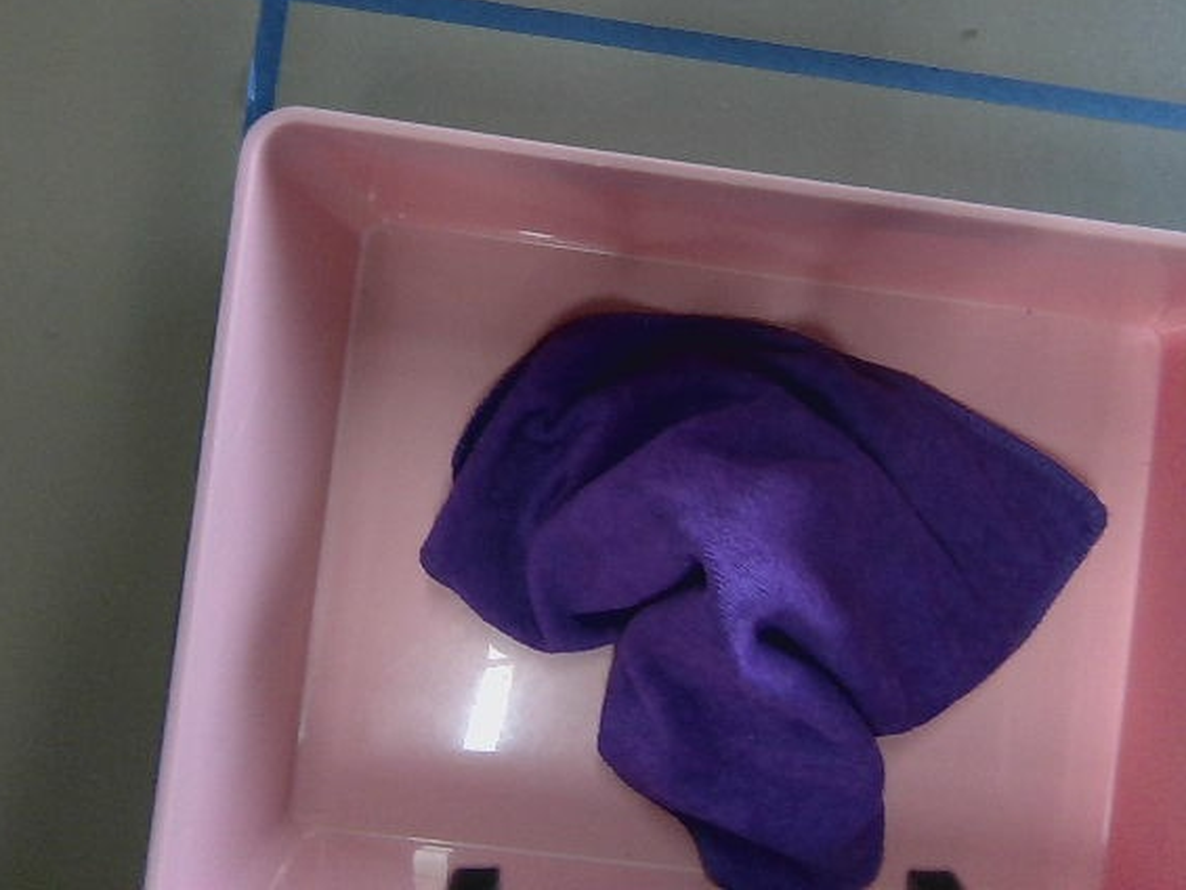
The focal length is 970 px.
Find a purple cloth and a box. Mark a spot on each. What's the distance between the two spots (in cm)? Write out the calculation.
Purple cloth: at (811, 548), depth: about 31.5 cm
Box: at (362, 742), depth: about 34.8 cm
Offset across the image: about 17.2 cm
Depth offset = 34.8 - 31.5 = 3.3 cm
Total distance = sqrt(offset across the image^2 + depth offset^2) = sqrt(17.2^2 + 3.3^2) = 17.5 cm
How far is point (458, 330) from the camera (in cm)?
35.1
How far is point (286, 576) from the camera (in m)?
0.315
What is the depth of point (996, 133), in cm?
36.6
